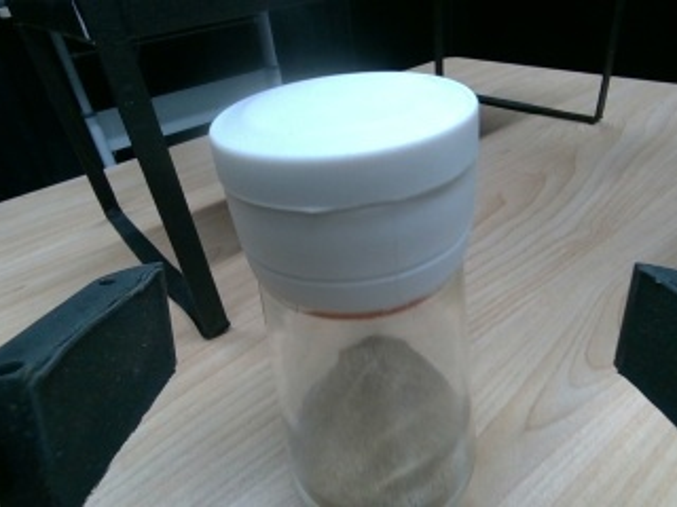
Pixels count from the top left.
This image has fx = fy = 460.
**What depth does the camera see pixel 529,275 at? (in m)**
That's 0.221m.

**What depth does the camera see pixel 246,53 at? (in m)**
Maybe 1.707m.

**I'm wondering how far pixel 529,275 is from pixel 584,440. (in m)**
Around 0.089m, point to point.

**Estimate the camera's range to pixel 34,134. (in m)**
Depth: 1.669m.

**How far is pixel 521,197 from where the picture was taken? (in m)**
Looks like 0.285m.

**Which sits closer to the camera, pixel 508,227 or pixel 584,440, in this frame?**
Pixel 584,440, by the look of it.

**From this vantage point, how far off is pixel 557,197? (in m)**
0.281m from the camera.

